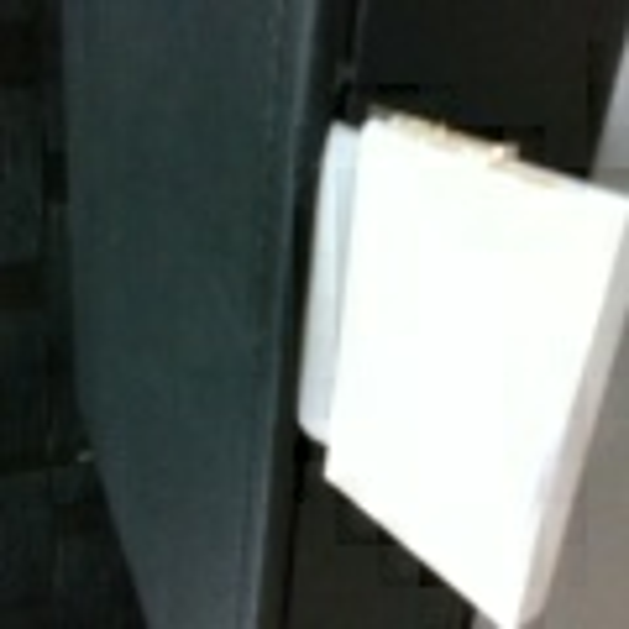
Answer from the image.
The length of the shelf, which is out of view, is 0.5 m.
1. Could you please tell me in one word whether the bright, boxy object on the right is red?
White.
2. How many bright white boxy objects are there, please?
Just one.
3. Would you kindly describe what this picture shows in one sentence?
It is a blurry close-up of a bright white boxy object beside a large, dark, bluish-green surface, with a dark background and a grey area at the right edge.
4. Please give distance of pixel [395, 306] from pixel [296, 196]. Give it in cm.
2.3
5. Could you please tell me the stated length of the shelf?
0.5 m.
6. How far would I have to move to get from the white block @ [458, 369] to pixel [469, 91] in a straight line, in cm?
3.9
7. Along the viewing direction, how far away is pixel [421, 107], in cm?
9.6
